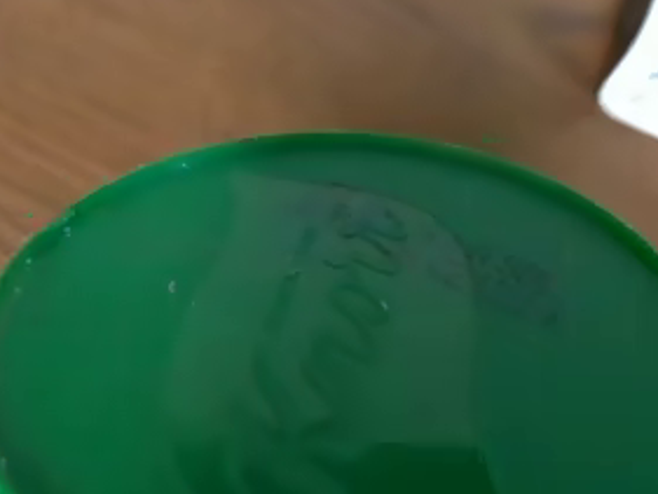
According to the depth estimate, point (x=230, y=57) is 35.9 centimeters from the camera.
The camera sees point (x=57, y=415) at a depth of 7.2 centimeters.
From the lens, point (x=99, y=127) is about 33.8 centimeters away.
